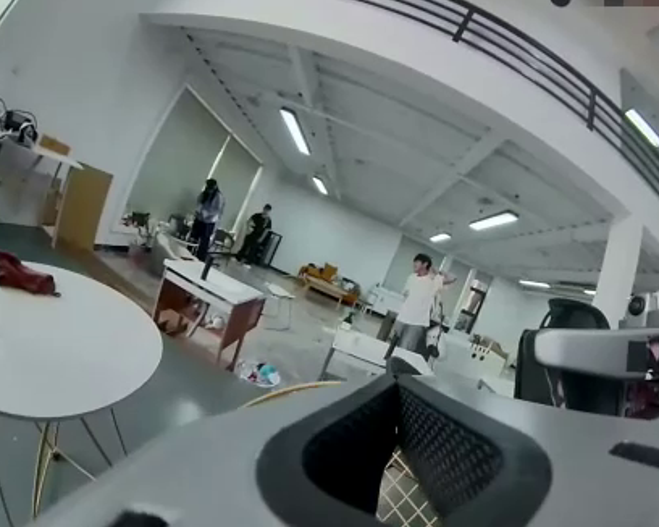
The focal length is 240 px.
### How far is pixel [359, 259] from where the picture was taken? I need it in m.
Depth: 5.296 m.

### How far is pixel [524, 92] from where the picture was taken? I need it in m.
Depth: 1.192 m.

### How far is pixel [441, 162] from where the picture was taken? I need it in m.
Depth: 2.620 m.

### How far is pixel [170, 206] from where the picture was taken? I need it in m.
Depth: 4.042 m.

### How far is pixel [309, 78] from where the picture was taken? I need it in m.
Depth: 2.152 m.

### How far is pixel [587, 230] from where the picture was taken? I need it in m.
Depth: 1.957 m.

